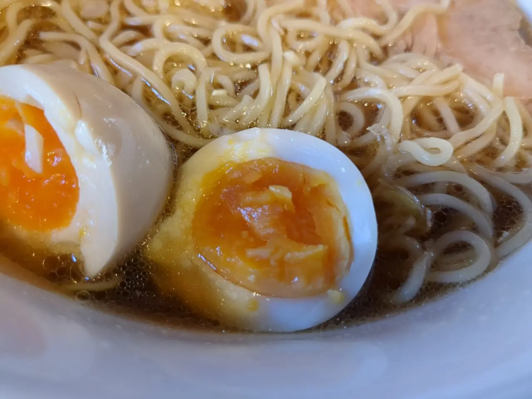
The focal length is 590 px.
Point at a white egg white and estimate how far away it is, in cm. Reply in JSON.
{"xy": [238, 296], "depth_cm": 12.3}
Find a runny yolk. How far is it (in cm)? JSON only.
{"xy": [273, 228], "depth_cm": 12.2}
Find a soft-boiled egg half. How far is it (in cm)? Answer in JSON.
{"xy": [267, 232], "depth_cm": 12.2}
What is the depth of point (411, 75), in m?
0.159
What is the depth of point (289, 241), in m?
0.122
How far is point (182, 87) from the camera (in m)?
0.154
